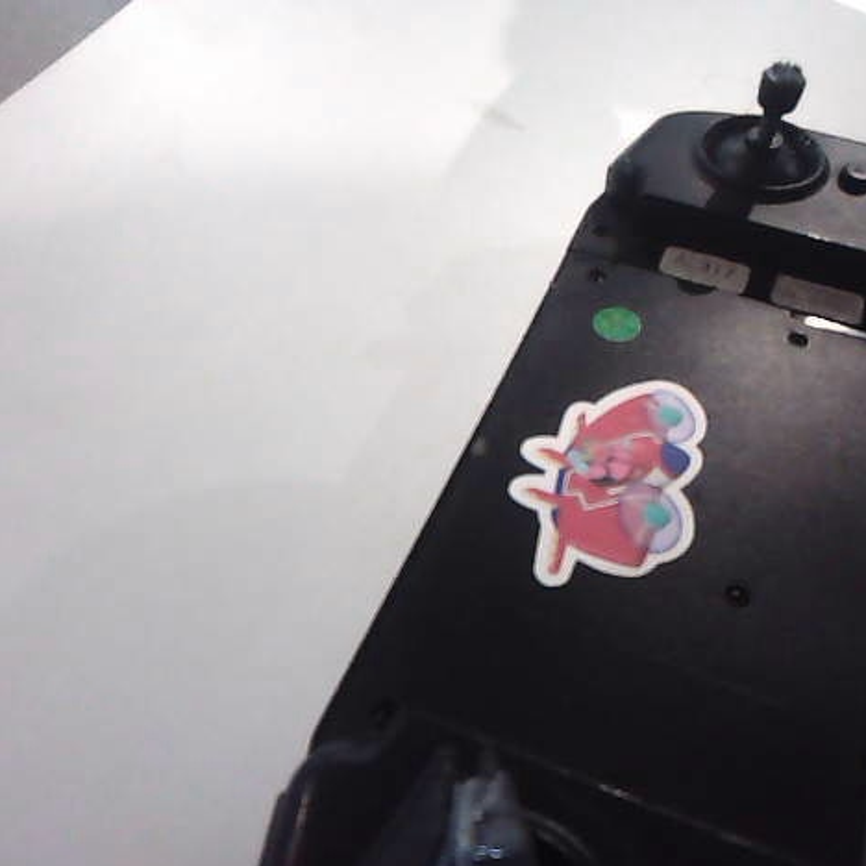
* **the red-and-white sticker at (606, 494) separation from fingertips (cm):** 6.6
